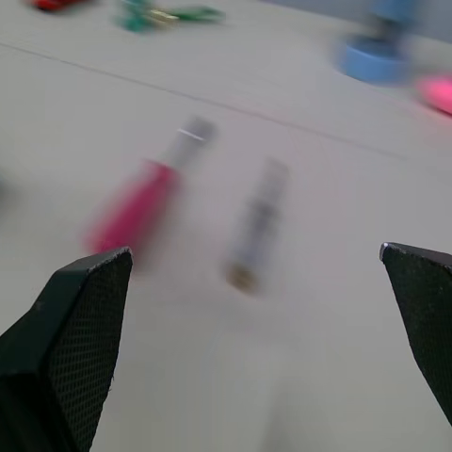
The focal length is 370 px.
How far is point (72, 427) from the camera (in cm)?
6.3
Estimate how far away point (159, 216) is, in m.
0.24
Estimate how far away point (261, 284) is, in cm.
20.7
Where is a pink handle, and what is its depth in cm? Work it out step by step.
Location: (141, 207)
Edges: (121, 200), (154, 226)
Apparent size = √((154 - 121)² + (226 - 200)²) = 42 px
Actual size ≈ 2.5 cm
Distance from the camera = focal length × actual size / apparent size = 370 × 2.5 / 42 = 22.0 cm
